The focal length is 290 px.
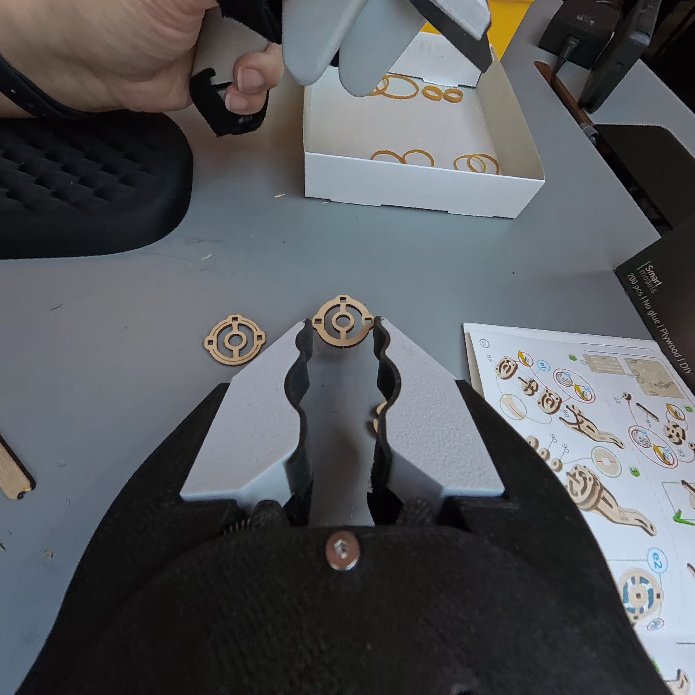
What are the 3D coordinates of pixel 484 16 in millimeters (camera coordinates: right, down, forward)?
(44, -106, 93)

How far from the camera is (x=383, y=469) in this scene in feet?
0.249

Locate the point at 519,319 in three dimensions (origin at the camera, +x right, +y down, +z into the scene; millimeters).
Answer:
(116, -19, 196)

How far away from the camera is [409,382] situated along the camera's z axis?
0.093 metres

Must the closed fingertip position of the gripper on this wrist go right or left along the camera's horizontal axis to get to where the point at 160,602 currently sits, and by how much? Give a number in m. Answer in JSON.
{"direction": "left", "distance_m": 0.027}

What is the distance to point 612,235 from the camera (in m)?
0.241

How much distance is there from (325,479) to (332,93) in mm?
322

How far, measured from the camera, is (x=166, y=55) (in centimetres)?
13.3

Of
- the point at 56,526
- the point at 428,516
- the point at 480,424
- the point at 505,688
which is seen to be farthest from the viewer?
the point at 56,526

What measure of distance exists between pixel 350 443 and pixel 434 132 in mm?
281

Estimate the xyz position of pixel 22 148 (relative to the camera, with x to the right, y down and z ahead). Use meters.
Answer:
(-0.195, -0.120, 0.176)

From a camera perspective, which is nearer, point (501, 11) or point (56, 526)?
point (56, 526)

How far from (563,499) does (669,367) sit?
8.26 inches

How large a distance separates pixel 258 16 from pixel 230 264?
11.1cm

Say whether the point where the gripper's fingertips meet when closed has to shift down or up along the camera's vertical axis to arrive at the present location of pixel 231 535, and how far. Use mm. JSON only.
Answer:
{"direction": "down", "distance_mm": 47}

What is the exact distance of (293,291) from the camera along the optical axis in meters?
0.183

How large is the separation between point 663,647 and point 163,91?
0.356 meters

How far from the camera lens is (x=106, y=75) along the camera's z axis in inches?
5.65

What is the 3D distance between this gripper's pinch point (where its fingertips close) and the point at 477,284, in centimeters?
10.9

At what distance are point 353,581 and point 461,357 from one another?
153 mm

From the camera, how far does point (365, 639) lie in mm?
41

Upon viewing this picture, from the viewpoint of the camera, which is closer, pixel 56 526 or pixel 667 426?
pixel 56 526

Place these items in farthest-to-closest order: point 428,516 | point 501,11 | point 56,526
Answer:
point 501,11 > point 56,526 > point 428,516

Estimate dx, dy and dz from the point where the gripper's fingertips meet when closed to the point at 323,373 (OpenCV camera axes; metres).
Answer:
(-0.012, 0.028, 0.011)

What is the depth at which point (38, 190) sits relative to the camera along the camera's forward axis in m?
0.165

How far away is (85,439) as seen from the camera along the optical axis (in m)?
0.137

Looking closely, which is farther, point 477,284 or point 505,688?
point 477,284
